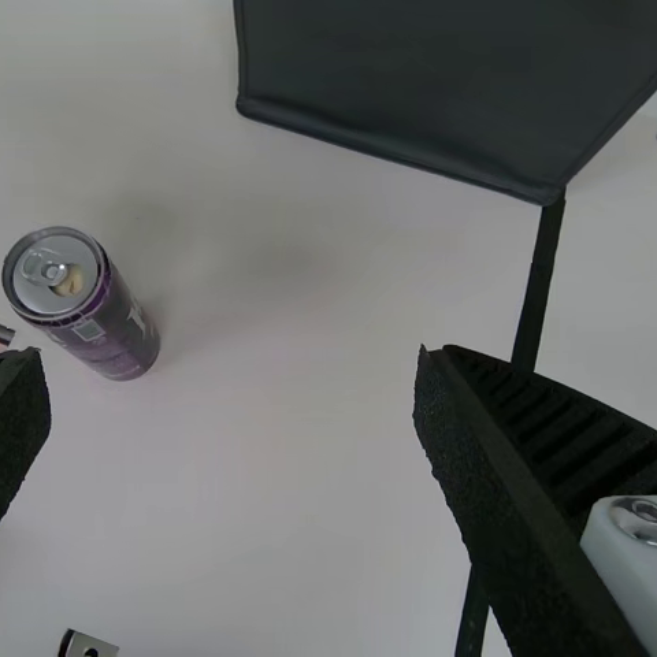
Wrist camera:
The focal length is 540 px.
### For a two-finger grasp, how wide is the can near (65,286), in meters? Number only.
0.053

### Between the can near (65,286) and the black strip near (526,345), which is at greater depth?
black strip

